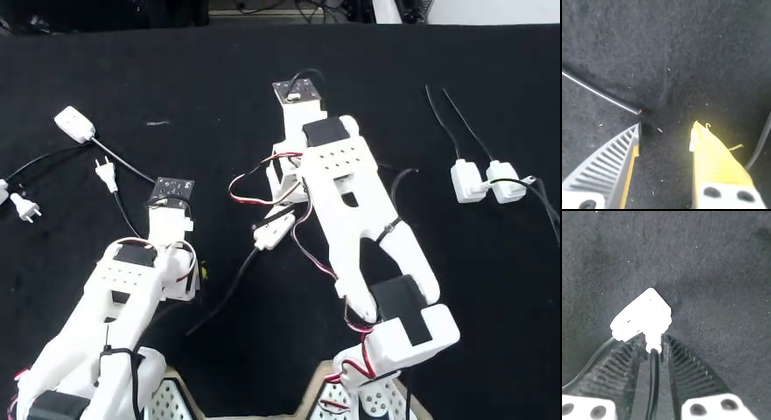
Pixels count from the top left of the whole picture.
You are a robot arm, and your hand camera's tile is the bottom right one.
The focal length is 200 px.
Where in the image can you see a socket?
(642,319)

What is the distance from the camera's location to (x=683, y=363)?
0.101 meters

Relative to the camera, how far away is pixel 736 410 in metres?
0.073

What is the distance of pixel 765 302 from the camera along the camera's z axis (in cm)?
17.2

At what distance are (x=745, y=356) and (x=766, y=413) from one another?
7.8 centimetres

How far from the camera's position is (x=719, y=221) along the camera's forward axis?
15.2 cm

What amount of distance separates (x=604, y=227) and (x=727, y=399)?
15.0 cm

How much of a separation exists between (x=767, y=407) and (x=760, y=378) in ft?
0.132

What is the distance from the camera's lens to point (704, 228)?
0.154 m

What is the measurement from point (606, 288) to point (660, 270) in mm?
52

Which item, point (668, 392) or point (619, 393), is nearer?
point (619, 393)

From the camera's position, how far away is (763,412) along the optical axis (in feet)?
0.713

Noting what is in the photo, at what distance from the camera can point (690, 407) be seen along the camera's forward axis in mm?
74

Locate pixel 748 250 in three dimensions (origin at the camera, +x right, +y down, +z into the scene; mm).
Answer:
(65, -52, 158)

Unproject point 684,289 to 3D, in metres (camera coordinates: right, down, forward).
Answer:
(0.016, -0.023, 0.173)

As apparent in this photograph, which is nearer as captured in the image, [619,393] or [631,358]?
[619,393]

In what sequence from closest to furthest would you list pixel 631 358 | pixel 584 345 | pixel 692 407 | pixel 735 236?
1. pixel 692 407
2. pixel 631 358
3. pixel 735 236
4. pixel 584 345

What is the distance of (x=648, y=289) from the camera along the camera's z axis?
17.3 cm
